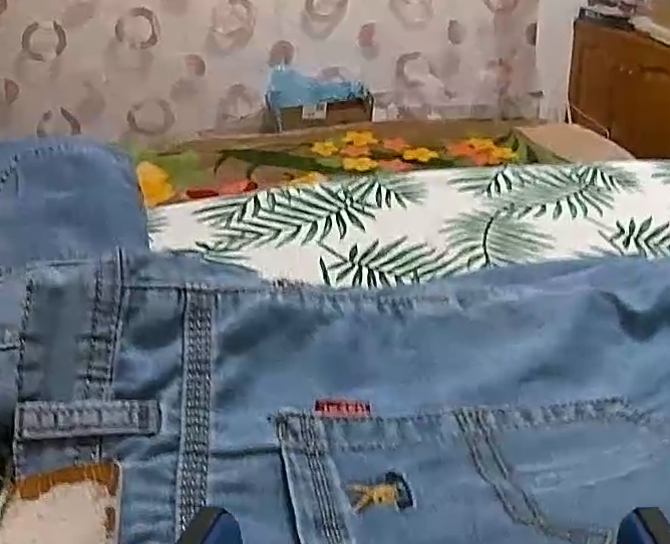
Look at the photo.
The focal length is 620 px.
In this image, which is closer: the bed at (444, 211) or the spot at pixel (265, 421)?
spot at pixel (265, 421)
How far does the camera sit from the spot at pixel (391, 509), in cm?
18.4
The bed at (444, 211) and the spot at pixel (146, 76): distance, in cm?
172.1
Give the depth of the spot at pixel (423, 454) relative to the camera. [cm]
20.5
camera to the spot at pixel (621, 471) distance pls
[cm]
19.5
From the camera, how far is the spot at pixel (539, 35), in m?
2.072
